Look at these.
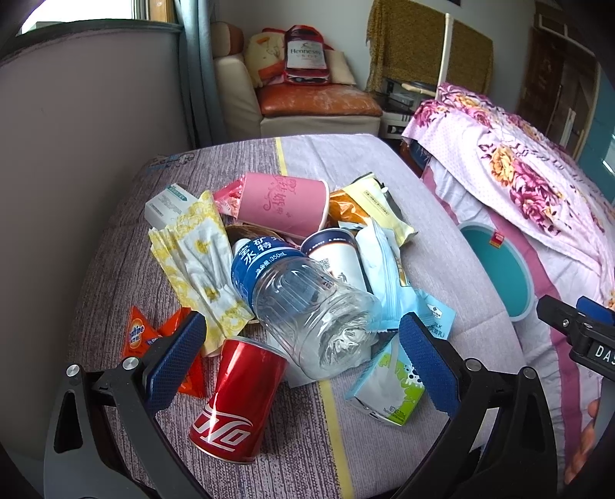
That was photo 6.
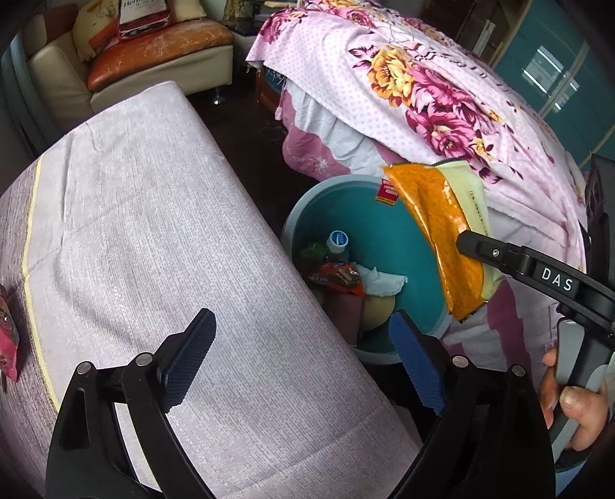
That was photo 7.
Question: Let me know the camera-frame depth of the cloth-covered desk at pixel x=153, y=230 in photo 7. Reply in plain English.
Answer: Maybe 163 mm.

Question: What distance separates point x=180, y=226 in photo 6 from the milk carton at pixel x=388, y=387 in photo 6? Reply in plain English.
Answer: Roughly 220 mm.

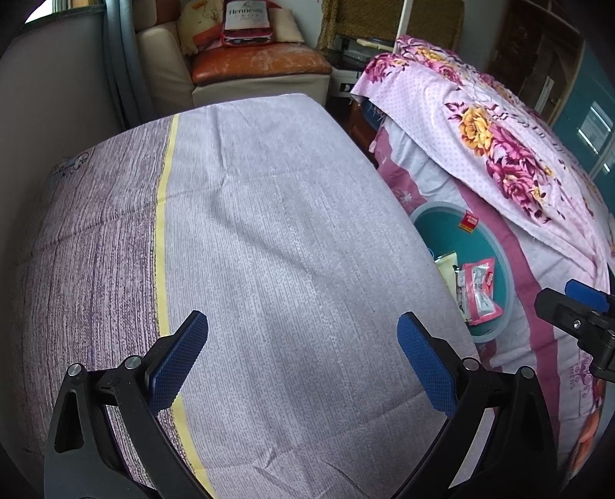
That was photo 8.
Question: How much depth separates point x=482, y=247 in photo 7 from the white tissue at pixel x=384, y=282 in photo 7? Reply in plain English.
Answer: By about 241 mm.

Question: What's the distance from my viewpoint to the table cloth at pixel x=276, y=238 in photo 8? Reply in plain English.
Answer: About 210 mm from the camera.

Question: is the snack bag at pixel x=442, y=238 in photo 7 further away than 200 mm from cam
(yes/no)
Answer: no

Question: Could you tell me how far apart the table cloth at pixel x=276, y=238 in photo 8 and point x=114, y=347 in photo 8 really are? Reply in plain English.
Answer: ~181 mm

